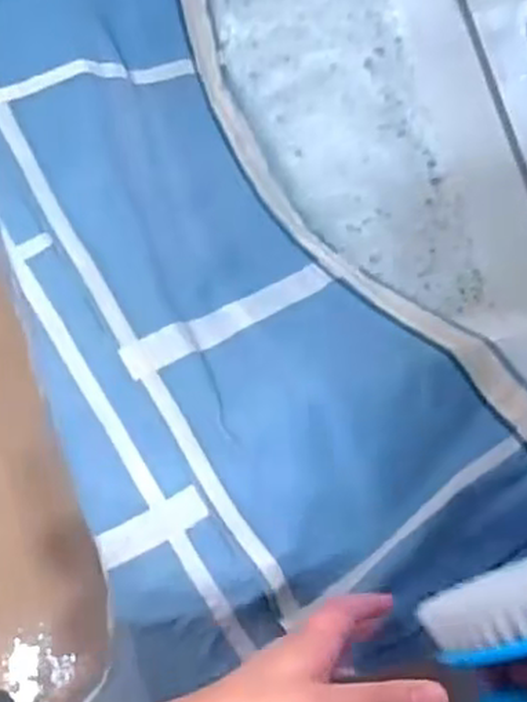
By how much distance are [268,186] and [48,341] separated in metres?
0.249

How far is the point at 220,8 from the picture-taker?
75.7 centimetres

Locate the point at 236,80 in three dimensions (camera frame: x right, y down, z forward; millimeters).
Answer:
(-26, -223, 748)

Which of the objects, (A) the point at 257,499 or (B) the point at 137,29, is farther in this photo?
(B) the point at 137,29

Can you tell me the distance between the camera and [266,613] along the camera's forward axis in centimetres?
56.2

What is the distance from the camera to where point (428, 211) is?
0.757 m

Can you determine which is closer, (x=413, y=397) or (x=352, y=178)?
(x=413, y=397)

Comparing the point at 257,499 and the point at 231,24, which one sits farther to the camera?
the point at 231,24

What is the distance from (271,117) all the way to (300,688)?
1.679ft

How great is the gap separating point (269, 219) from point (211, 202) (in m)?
0.054

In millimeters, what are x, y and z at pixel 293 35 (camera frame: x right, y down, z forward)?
(21, -262, 764)

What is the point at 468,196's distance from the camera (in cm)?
76.0

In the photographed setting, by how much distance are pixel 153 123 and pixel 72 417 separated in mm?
255

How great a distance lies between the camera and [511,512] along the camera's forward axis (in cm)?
60.4

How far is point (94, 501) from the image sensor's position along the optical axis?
575mm

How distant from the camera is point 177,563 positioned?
56.5cm

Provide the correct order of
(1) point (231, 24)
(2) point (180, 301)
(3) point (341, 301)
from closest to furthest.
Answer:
1. (2) point (180, 301)
2. (3) point (341, 301)
3. (1) point (231, 24)

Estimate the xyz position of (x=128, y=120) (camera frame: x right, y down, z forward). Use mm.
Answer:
(-107, -175, 674)

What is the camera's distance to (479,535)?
1.974 feet

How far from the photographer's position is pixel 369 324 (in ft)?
2.200

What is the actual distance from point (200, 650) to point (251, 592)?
5.4 centimetres

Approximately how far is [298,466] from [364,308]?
0.157 m

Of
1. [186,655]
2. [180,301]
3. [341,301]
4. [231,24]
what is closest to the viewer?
[186,655]
